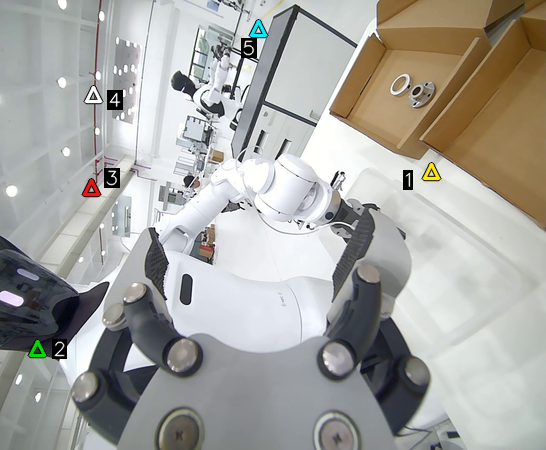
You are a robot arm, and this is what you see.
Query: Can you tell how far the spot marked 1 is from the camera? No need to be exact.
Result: 0.4m
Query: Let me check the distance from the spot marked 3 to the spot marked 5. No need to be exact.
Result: 4.9m
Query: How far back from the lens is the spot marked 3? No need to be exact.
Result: 4.7m
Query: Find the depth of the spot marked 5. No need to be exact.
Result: 3.5m
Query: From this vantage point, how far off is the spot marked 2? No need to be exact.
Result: 0.3m
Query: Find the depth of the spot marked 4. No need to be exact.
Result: 3.9m
